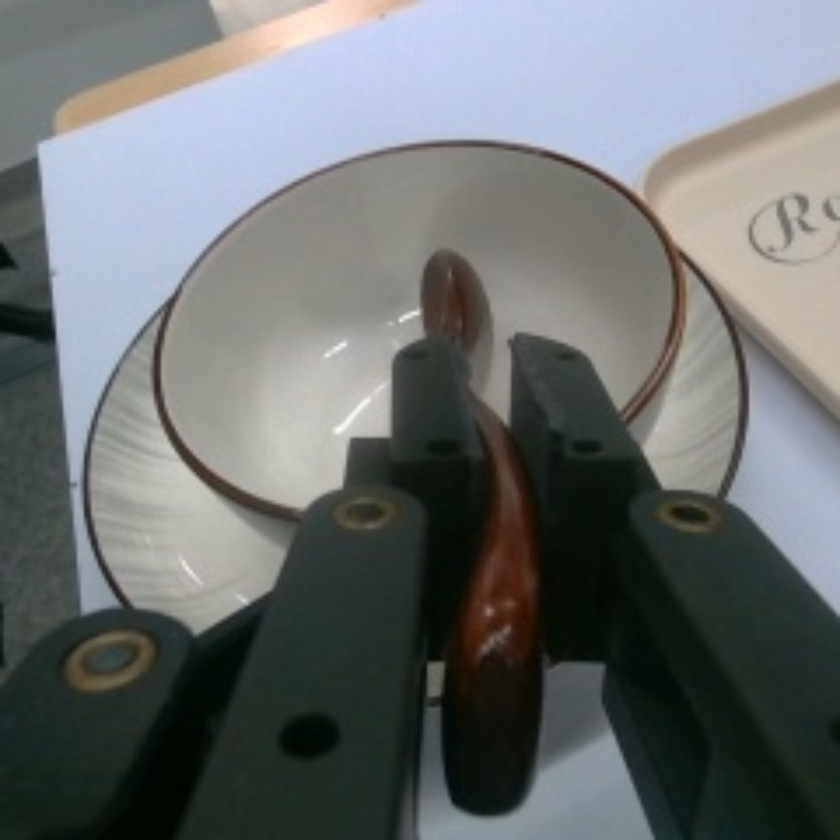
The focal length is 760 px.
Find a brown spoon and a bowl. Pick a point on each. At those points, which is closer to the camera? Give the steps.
Brown spoon: at (491, 656), depth ≈ 7.8 cm
Bowl: at (292, 320), depth ≈ 21.4 cm
Compare the depths: 7.8 < 21.4
Closer: brown spoon
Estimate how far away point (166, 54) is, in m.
1.641
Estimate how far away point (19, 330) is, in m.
1.289
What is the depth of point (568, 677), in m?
0.183
